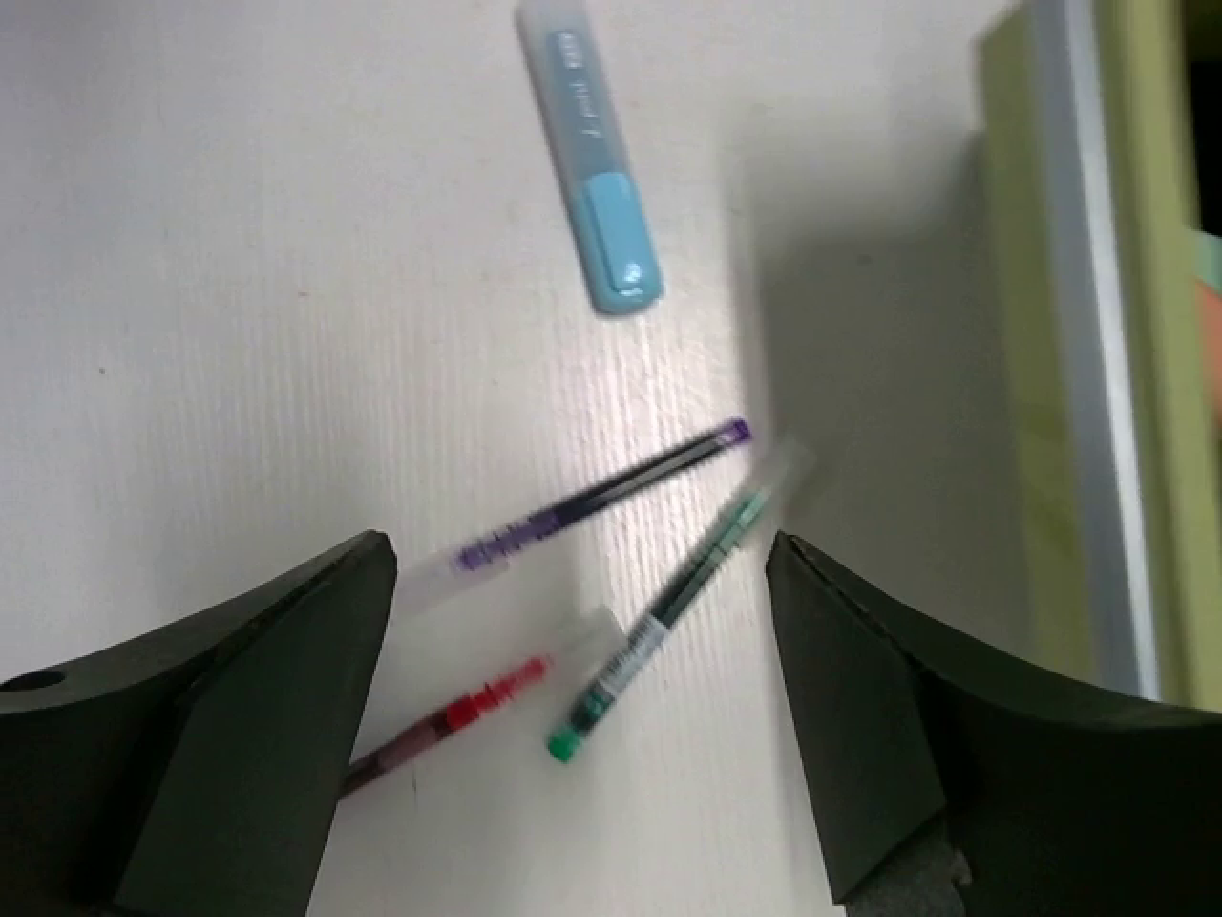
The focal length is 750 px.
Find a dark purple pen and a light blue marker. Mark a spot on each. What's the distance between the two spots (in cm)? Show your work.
Dark purple pen: pixel (468, 564), depth ≈ 25.9 cm
Light blue marker: pixel (621, 268), depth ≈ 25.7 cm
Gap across the image ≈ 11.5 cm
Depth gap = 25.9 − 25.7 = 0.2 cm
Distance = √(gap across the image² + depth gap²) = √(11.5² + 0.2²) = 11.5 cm
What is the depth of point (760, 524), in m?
0.276
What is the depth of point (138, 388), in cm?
24.9
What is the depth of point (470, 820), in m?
0.258
